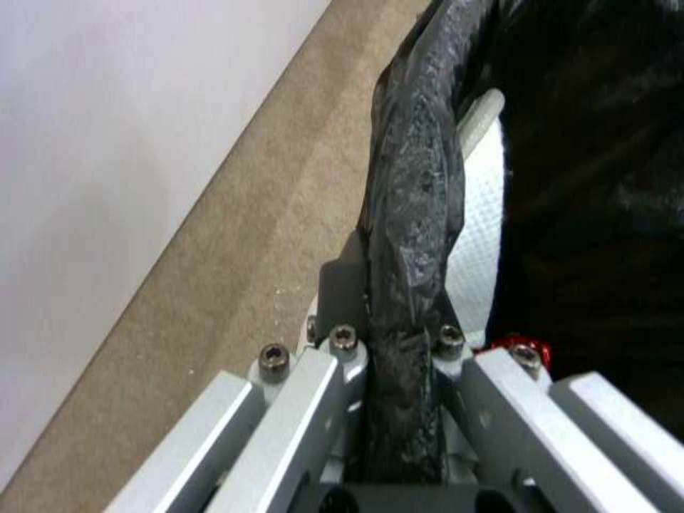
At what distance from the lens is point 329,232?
677mm

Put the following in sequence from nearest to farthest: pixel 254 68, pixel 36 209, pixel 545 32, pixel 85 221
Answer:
pixel 545 32, pixel 36 209, pixel 85 221, pixel 254 68

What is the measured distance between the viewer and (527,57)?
0.157 metres

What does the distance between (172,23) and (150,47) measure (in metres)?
0.040

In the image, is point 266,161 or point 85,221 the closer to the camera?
point 85,221

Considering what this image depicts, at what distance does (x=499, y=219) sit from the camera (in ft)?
0.568

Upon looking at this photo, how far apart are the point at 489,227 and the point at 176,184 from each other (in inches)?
19.99

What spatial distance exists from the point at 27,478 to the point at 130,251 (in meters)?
0.232

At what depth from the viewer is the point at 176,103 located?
1.562 ft

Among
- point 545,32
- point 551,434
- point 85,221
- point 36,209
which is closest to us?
point 551,434

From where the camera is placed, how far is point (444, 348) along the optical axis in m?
0.100

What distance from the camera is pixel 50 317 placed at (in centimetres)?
39.1

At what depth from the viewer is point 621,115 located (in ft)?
0.522

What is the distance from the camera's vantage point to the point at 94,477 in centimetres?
43.3

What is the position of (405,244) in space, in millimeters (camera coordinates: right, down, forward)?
(19, -2, 102)

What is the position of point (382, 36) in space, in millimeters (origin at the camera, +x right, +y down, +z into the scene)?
(122, -481, 1021)

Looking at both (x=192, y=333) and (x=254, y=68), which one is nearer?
(x=192, y=333)

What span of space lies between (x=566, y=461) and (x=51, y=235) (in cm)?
44.7

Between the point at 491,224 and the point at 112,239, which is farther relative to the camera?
the point at 112,239

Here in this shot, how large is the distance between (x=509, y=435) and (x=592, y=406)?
1.8 centimetres

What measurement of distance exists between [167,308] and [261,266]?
0.155 metres

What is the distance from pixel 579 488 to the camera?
0.197 feet

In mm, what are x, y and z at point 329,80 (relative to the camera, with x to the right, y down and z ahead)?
(-30, -332, 880)
